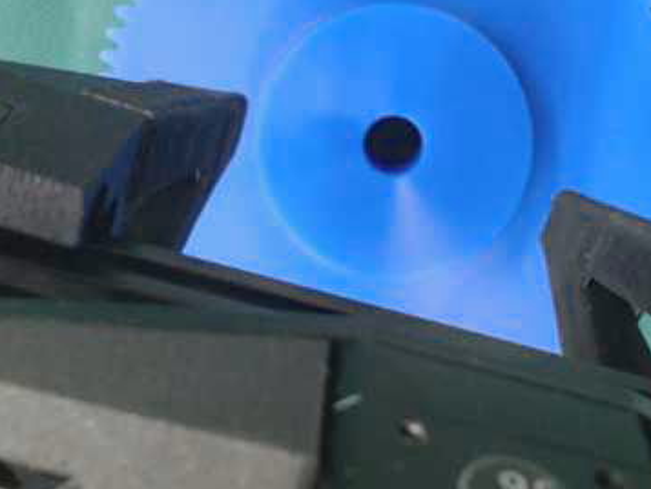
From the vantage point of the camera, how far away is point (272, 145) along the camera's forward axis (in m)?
0.237

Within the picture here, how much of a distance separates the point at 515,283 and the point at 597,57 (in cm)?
4.9

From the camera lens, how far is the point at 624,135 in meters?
0.230

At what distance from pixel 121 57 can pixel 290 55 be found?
0.110ft

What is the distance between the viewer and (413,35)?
0.747 ft

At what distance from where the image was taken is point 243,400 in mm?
94

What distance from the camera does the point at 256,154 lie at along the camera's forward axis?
23.8 centimetres

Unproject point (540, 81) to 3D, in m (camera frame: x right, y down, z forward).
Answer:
(0.042, -0.032, 0.229)

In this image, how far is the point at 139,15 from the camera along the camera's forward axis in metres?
0.234

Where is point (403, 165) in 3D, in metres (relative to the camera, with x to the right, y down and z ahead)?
(0.016, -0.016, 0.236)

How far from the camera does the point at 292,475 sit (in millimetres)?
89

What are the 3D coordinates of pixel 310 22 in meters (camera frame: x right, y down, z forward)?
(-0.003, -0.043, 0.230)

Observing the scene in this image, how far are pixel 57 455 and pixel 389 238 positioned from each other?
0.503 feet

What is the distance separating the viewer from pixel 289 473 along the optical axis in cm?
8.9

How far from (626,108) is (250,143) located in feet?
0.244

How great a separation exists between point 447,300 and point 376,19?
0.059 m

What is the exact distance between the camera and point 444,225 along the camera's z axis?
238mm

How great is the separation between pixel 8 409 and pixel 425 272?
6.17 inches
